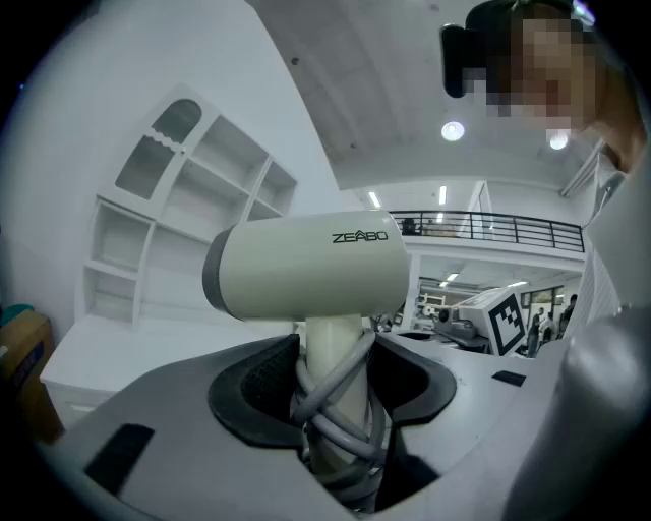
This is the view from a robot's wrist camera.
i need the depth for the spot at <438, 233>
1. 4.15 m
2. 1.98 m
1

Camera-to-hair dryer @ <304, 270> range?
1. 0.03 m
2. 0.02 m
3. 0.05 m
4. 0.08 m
4

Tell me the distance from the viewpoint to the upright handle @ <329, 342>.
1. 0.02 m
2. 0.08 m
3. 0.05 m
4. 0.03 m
2

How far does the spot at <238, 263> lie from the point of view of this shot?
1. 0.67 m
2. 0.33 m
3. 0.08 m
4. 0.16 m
3

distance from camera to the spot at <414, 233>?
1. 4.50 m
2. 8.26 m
1

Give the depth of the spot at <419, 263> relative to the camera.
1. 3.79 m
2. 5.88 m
1

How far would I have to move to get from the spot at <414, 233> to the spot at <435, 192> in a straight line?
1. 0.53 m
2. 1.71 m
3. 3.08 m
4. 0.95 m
2

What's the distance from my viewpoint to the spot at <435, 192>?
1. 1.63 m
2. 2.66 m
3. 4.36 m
3

